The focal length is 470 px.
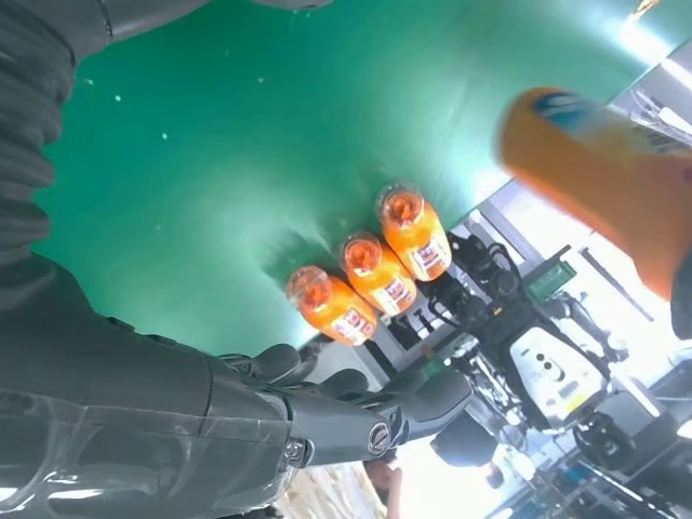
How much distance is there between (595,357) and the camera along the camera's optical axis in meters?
1.209

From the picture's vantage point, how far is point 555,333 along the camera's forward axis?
125.6 centimetres

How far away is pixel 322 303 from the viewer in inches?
21.21

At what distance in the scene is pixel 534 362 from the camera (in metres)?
1.251

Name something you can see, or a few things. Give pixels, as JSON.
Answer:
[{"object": "bottle", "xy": [615, 172]}]

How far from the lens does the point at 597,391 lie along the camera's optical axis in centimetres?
119.0

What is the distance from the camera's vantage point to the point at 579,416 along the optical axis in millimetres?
1193

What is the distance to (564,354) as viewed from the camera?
1230 millimetres

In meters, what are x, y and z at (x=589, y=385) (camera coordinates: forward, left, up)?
(1.194, -0.642, -0.331)

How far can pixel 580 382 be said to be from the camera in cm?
120.2

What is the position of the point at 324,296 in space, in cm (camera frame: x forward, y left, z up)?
(53.9, 2.4, -4.3)
